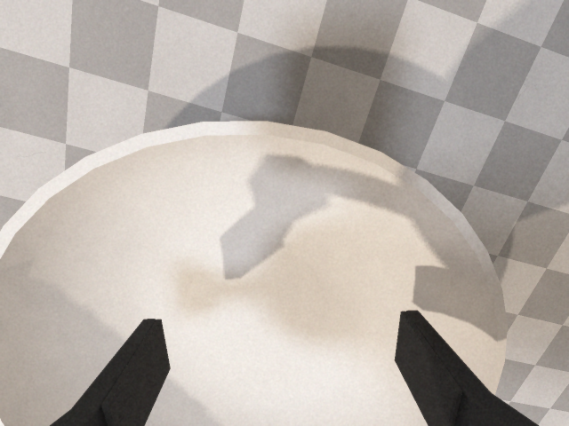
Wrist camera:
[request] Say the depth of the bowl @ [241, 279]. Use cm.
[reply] 11.6 centimetres
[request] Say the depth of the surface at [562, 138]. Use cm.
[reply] 10.9 centimetres
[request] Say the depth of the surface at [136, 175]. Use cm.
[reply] 7.6 centimetres
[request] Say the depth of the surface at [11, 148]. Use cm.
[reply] 10.0 centimetres
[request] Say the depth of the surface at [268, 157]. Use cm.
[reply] 8.0 centimetres
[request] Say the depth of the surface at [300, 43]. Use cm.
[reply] 9.4 centimetres
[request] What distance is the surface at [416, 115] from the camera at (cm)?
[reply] 10.3 centimetres
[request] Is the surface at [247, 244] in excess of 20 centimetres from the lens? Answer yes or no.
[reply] no
